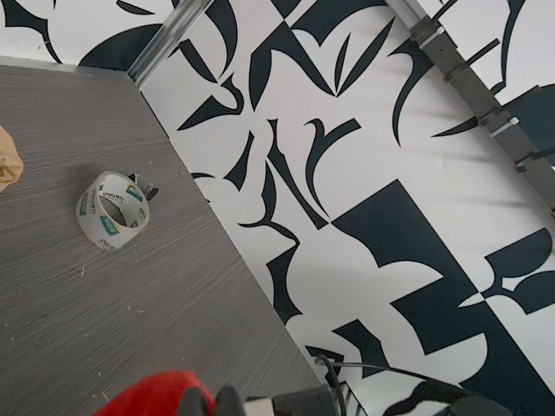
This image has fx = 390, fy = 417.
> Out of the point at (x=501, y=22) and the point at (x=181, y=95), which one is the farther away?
the point at (x=181, y=95)
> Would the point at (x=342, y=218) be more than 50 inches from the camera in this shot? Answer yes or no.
no
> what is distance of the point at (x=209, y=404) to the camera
3.5 inches
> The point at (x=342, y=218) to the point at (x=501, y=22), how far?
13.9 inches
